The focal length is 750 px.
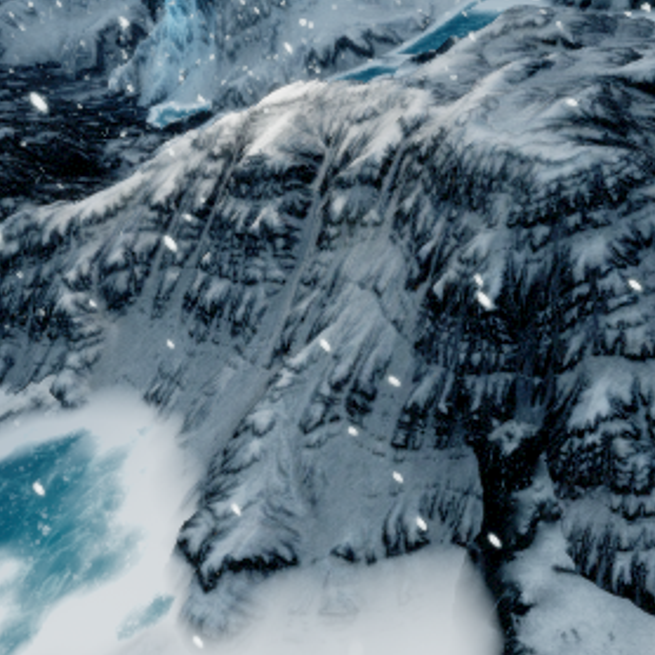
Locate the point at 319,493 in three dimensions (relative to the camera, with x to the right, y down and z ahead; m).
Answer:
(-0.02, 1.20, 5.44)

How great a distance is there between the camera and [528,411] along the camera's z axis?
465 centimetres

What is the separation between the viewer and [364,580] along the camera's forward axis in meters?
4.84

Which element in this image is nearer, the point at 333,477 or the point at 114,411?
the point at 333,477

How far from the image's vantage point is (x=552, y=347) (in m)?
4.66

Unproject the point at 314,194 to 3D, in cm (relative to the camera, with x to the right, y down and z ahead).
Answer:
(-6, -134, 788)

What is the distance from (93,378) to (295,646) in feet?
16.3

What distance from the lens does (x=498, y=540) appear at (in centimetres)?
438

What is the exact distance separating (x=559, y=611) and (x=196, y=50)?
18317 mm

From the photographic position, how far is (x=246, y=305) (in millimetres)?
7612

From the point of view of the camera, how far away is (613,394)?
165 inches

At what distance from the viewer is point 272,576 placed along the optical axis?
5230 millimetres

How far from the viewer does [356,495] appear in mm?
5244

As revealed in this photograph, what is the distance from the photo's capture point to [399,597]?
183 inches

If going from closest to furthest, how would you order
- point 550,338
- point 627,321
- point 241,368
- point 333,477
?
point 627,321, point 550,338, point 333,477, point 241,368

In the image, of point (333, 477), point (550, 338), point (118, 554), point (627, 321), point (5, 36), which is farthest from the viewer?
point (5, 36)

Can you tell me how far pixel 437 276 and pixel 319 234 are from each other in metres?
2.15

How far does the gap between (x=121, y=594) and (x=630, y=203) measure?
4824mm

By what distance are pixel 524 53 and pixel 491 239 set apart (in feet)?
18.2

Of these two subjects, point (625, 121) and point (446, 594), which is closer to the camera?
point (446, 594)

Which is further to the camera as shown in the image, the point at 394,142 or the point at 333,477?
the point at 394,142

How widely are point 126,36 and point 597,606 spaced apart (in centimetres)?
2654

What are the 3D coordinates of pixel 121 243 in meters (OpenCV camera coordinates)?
(-2.40, -0.99, 9.82)
